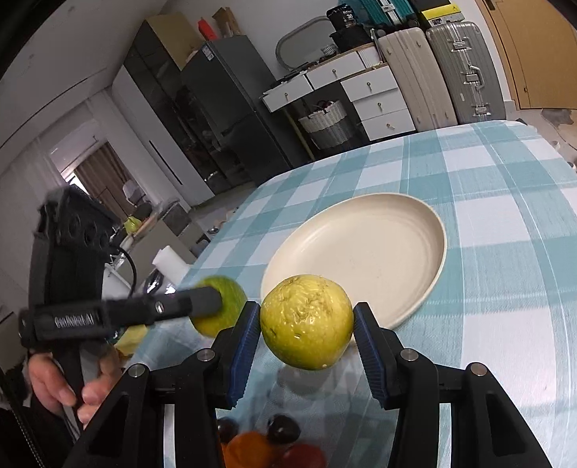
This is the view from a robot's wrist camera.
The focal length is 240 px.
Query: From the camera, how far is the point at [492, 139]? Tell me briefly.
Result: Roughly 1 foot.
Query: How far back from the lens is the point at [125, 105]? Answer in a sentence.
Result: It's about 8 feet away.
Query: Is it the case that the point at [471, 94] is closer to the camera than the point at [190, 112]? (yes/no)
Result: yes
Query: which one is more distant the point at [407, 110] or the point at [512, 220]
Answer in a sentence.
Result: The point at [407, 110] is more distant.
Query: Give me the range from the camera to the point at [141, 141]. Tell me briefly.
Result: About 10 feet from the camera.
